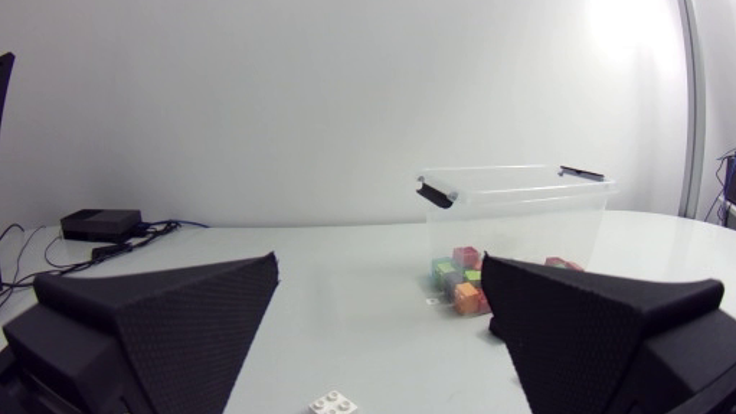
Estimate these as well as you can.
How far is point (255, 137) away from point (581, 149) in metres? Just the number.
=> 0.929
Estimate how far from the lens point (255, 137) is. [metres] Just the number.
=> 0.747
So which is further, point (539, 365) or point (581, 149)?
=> point (581, 149)
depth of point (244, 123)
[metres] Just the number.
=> 0.735
